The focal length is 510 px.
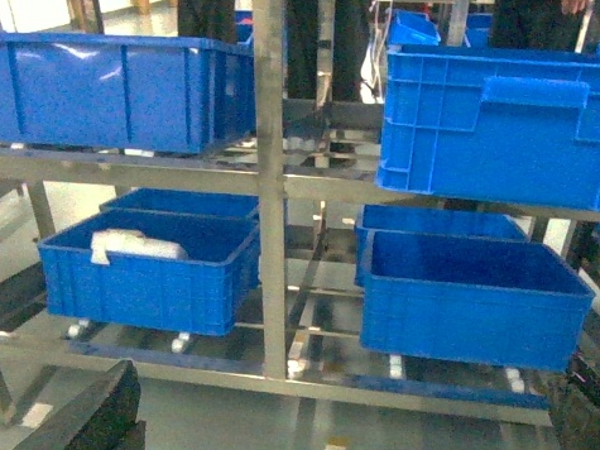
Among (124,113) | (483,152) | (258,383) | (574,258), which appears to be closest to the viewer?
(483,152)

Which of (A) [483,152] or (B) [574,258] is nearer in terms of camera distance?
(A) [483,152]

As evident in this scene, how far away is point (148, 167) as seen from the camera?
31.32 inches

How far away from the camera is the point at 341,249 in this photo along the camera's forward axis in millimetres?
1678

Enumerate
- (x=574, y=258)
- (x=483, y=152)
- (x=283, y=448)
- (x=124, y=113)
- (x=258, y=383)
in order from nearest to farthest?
(x=483, y=152), (x=124, y=113), (x=258, y=383), (x=283, y=448), (x=574, y=258)

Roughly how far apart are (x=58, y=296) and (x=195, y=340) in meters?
0.308

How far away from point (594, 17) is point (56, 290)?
1.381 m

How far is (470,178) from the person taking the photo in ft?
2.010

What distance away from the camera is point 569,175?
1.932 feet

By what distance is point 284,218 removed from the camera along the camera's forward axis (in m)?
0.813

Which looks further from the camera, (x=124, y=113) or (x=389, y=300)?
(x=389, y=300)

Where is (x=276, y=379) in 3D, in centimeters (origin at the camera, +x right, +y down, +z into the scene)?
(-4.5, 29.5, 95.7)

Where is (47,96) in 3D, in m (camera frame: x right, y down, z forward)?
(-0.410, -0.208, 0.846)

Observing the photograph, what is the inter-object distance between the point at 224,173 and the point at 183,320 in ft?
1.382

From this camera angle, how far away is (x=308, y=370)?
983 mm

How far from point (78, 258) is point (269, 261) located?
18.28 inches

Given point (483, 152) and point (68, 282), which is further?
point (68, 282)

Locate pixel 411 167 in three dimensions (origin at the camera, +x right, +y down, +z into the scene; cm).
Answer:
(13.5, -6.9, 62.1)

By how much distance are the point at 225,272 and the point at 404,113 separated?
54.9 cm

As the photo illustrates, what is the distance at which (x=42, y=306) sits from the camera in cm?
122.1

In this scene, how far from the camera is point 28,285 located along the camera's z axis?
47.94 inches

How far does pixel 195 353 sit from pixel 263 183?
1.765 feet

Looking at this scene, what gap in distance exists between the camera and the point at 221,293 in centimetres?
103.5
